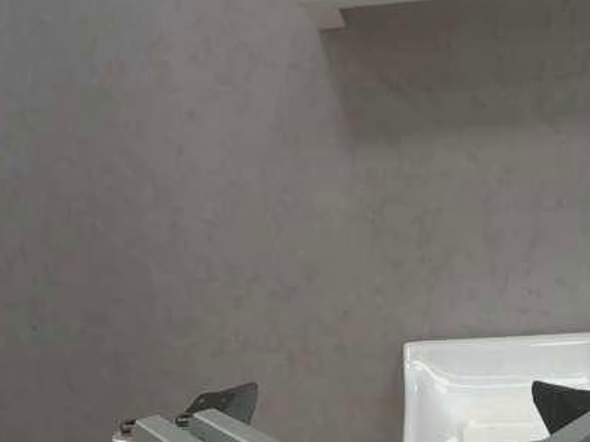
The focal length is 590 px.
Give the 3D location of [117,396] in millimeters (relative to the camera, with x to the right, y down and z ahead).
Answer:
(-226, 226, 770)

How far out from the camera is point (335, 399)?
719 mm

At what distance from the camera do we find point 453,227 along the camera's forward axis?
663 millimetres

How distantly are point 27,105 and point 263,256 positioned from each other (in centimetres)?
32.7

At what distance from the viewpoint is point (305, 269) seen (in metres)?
0.703

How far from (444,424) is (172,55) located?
510 mm

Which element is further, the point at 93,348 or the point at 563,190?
the point at 93,348

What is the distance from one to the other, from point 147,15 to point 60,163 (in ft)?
0.663

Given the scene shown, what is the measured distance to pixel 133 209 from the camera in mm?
730

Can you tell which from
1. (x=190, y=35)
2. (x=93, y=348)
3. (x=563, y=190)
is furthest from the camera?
(x=93, y=348)

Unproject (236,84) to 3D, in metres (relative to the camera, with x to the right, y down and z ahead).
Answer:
(-0.064, -0.153, 0.685)

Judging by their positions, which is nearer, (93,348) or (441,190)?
(441,190)

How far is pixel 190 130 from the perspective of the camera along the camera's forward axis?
2.307ft

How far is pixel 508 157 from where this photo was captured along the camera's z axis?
0.641 meters

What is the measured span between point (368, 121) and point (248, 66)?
0.147 m

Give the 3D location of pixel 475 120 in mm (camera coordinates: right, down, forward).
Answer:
(201, -112, 642)

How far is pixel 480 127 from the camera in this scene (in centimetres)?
64.2

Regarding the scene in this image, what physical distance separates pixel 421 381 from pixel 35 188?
0.513 meters

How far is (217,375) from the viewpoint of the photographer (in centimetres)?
73.7

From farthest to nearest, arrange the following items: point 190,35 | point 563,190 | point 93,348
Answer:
point 93,348
point 190,35
point 563,190

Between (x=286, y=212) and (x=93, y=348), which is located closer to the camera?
(x=286, y=212)

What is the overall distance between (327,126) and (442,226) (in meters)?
0.174

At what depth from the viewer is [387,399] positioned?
27.77 inches
